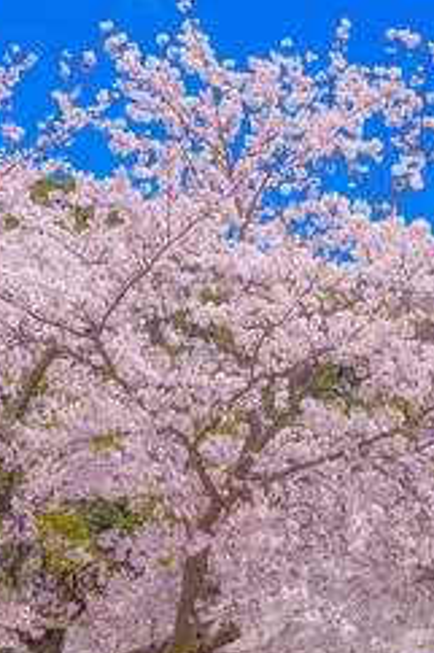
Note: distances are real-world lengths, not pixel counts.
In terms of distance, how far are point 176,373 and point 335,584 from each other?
237 cm

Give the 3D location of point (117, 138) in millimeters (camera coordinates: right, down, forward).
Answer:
(-811, -1514, 15408)

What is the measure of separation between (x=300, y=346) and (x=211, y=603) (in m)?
2.24

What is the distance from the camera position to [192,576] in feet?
45.3

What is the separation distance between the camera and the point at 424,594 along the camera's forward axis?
15844mm

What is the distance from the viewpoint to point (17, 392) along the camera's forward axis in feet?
49.5

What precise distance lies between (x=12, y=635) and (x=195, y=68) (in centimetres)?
469

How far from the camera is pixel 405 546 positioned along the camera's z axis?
47.1 feet

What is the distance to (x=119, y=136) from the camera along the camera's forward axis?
15.4 meters

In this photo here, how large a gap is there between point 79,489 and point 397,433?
8.32 feet

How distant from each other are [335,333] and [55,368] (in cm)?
275

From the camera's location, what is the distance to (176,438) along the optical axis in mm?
13623

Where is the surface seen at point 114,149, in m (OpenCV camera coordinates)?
(-0.83, -1.42, 15.37)

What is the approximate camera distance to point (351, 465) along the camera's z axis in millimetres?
14483

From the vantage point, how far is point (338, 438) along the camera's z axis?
46.1ft

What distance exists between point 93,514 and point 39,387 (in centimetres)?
590

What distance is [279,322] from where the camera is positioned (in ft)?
44.7

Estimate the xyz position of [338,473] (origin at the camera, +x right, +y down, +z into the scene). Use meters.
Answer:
(0.94, 1.13, 14.45)
